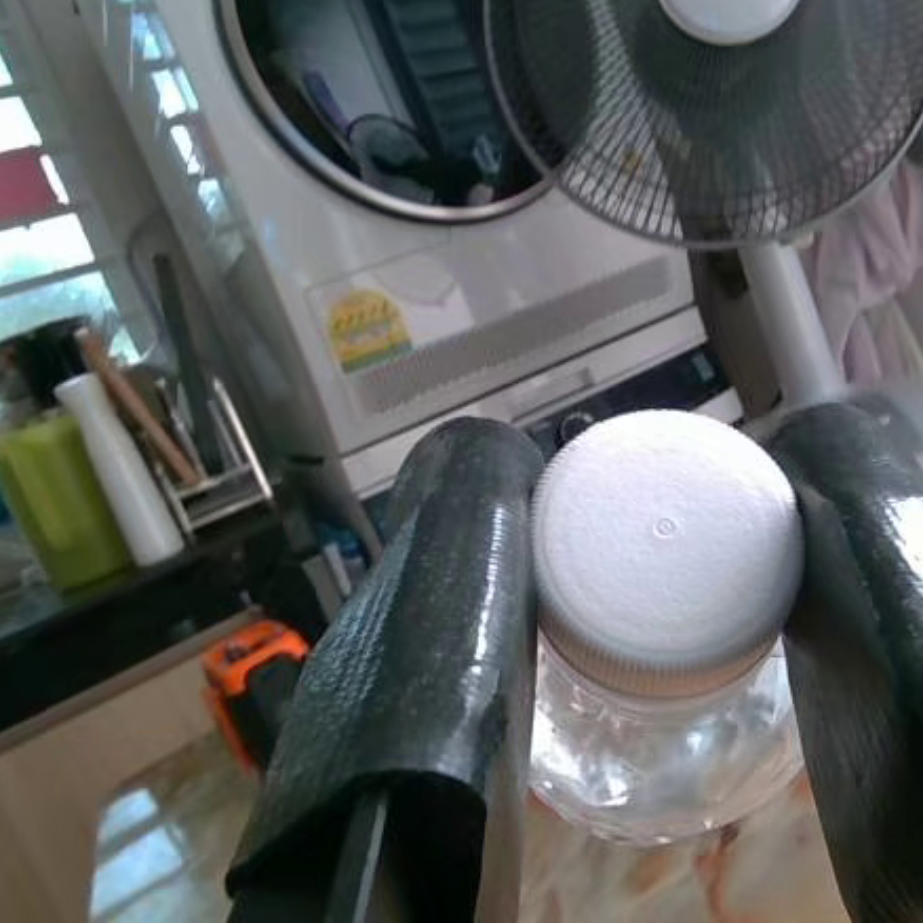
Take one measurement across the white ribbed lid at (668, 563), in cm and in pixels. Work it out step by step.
True size ≈ 2.9 cm
Edges: (668, 411), (668, 694)
Size in pixels = 694 - 411 = 283 px
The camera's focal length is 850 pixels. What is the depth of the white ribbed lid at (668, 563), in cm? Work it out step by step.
Distance = focal length * true size / size in pixels = 850 * 2.9 / 283 = 8.7 cm
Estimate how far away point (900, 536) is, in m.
0.070
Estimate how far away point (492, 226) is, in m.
0.978
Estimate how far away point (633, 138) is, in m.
0.642
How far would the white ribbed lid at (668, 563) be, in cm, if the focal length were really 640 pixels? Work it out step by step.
Distance = focal length * true size / size in pixels = 640 * 2.9 / 283 = 6.6 cm
